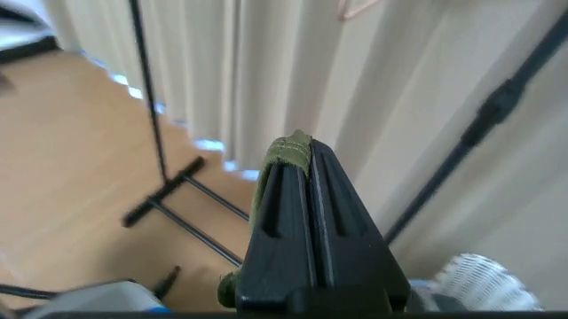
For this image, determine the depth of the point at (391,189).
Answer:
85 centimetres.
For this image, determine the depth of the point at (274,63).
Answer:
79 centimetres.
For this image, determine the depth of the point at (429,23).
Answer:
53 centimetres.
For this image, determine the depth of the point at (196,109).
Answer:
102 centimetres.
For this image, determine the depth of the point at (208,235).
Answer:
98 centimetres.
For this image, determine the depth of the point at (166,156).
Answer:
118 centimetres.
